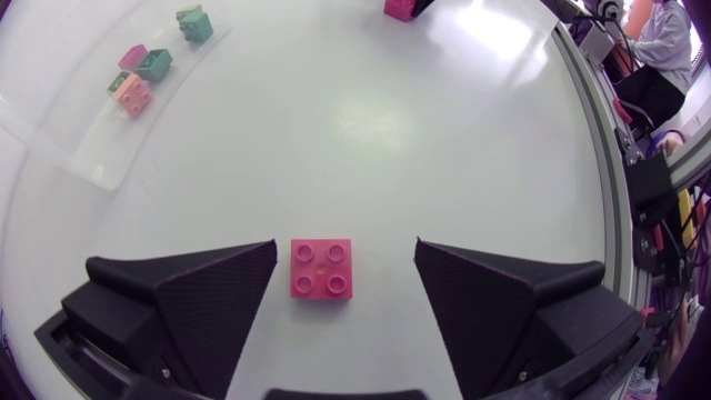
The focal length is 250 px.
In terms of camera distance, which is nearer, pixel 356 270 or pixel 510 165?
pixel 356 270

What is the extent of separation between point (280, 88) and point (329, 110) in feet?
0.160

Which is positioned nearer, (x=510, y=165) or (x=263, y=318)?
(x=263, y=318)

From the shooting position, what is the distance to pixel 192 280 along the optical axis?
5.1 cm

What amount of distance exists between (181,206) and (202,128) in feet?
0.217

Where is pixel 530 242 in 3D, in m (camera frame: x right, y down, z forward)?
(0.139, 0.046, 0.148)

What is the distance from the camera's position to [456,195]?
0.162 m

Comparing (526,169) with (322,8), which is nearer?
(526,169)

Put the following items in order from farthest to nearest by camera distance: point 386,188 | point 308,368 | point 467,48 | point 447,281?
point 467,48 > point 386,188 > point 308,368 > point 447,281

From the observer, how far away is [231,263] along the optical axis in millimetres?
71

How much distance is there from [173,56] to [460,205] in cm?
33.1

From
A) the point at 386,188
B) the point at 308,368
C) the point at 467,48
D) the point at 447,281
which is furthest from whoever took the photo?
the point at 467,48

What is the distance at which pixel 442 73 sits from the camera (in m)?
0.210

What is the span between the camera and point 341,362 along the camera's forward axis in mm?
118

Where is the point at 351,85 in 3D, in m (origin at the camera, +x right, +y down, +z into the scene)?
(0.005, -0.080, 0.198)

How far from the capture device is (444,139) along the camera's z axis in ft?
0.589

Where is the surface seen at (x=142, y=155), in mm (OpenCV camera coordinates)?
(-177, -23, 167)

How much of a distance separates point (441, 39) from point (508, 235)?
215 millimetres

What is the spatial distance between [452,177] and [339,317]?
119 millimetres

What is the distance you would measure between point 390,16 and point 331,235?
0.842 feet

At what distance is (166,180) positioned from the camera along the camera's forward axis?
0.159 meters

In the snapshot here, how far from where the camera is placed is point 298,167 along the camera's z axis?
16.6cm

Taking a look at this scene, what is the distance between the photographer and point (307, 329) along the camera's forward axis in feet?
0.411
